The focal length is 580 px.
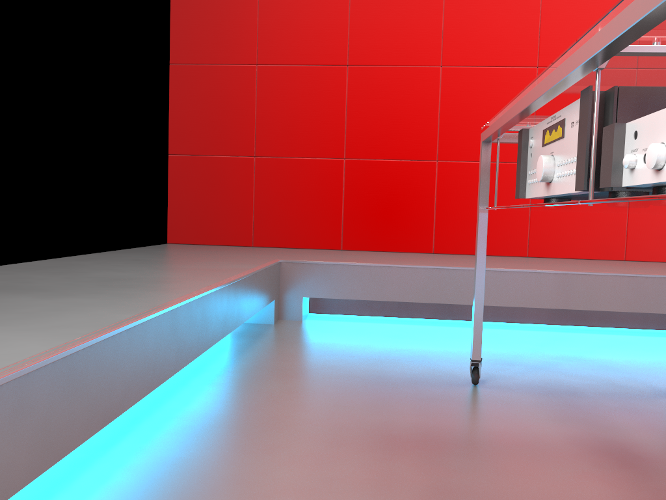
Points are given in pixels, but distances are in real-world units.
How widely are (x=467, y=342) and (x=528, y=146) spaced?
42.2 inches

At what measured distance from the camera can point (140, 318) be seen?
1043 millimetres

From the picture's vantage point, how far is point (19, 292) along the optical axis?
1.32 meters

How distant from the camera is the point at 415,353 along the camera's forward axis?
1.91 m

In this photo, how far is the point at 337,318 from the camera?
2506mm

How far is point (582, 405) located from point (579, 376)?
287 mm

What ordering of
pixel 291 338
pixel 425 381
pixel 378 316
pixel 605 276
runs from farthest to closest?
pixel 378 316 > pixel 605 276 > pixel 291 338 > pixel 425 381

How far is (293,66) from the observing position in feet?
10.3

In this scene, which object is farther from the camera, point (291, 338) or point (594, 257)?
point (594, 257)

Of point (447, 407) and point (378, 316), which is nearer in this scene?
point (447, 407)

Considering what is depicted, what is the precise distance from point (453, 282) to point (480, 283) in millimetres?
827

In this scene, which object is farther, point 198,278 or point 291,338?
point 291,338

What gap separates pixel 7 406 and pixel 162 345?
0.48 meters

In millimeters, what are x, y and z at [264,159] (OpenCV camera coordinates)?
(-380, -502, 3191)

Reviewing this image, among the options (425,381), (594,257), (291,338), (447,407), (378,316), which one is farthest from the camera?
(594,257)

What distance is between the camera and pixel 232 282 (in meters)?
1.66

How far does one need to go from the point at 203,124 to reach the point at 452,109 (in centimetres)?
137

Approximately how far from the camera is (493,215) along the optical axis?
3092 mm

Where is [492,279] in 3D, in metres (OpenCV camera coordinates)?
(0.64, 0.12, 2.32)

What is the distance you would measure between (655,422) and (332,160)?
217cm

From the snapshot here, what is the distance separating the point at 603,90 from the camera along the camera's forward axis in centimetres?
102

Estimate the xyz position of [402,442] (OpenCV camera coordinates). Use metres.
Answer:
(0.14, 0.39, 1.16)

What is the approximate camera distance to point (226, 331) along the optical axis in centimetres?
161
